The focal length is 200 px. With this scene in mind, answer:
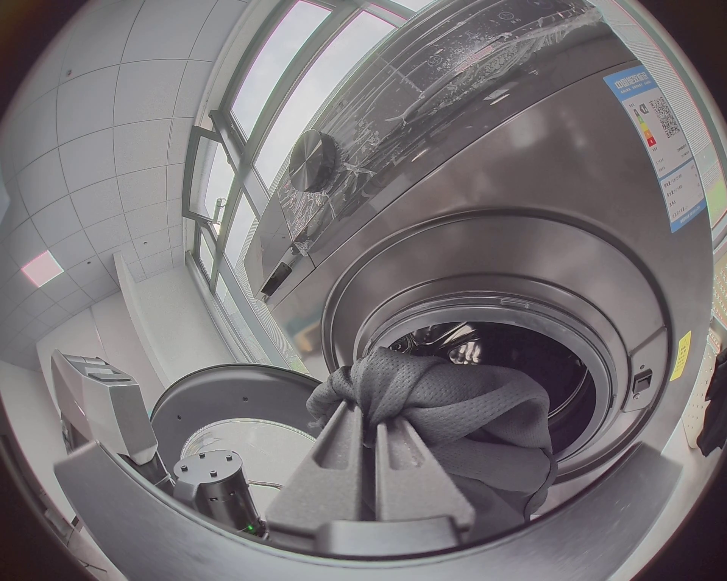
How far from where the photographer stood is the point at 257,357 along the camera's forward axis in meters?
2.83

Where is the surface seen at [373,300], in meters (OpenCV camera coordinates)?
(0.011, 0.011, 0.214)

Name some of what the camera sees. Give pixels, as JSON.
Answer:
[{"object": "bunched cloth", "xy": [454, 401]}]

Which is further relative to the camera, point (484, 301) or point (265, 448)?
point (265, 448)

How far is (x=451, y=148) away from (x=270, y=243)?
24.7 centimetres

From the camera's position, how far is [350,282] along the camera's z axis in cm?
21.5

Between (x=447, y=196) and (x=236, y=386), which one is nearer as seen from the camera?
(x=447, y=196)

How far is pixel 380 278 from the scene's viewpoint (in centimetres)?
19.5

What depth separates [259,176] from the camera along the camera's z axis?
139.7cm

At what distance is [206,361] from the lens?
2563mm

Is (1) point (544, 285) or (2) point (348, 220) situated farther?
(2) point (348, 220)

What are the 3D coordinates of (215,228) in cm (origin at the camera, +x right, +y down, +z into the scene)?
(-186.6, -78.1, 206.4)

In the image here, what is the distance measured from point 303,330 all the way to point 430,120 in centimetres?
31.4

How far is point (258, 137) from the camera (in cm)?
121.6

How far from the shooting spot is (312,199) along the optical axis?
182mm

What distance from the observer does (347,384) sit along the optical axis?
0.258ft

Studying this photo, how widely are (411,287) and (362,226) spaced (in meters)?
0.07

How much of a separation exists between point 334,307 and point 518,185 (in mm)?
223
